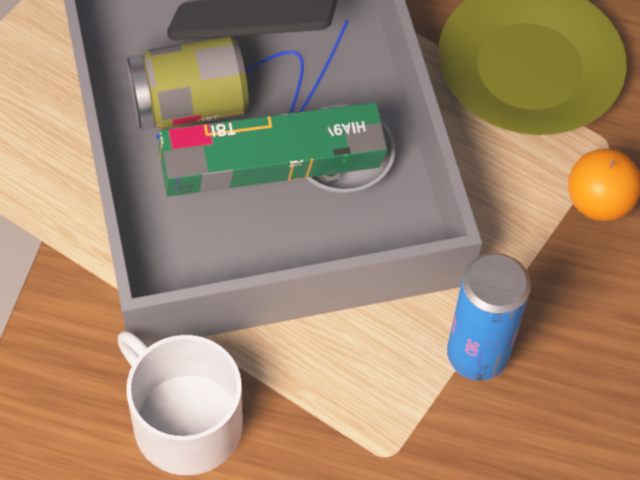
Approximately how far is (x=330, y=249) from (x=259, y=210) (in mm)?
74

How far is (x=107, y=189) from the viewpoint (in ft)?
4.333

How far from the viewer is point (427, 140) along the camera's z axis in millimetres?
1397

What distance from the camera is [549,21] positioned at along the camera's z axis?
1.505 meters

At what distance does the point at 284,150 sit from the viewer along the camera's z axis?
134.8 cm

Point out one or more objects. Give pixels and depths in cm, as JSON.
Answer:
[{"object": "plate", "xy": [532, 63], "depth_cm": 148.3}, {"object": "jar", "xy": [188, 83], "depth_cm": 137.9}]

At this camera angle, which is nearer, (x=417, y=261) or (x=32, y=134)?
(x=417, y=261)

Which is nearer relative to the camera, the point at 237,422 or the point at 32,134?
the point at 237,422

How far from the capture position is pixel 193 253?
4.512ft

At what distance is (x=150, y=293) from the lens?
1.355 m

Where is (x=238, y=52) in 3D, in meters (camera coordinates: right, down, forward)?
(-0.072, -0.165, 1.393)

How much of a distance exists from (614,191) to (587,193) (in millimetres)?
23

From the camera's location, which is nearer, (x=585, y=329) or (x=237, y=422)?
(x=237, y=422)

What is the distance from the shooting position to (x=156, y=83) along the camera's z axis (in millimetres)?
1375

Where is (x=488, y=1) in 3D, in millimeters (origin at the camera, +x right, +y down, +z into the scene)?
(160, -227, 1503)

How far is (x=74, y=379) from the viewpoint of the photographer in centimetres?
131.8

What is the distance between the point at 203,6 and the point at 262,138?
0.178m

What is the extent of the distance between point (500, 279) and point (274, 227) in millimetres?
249
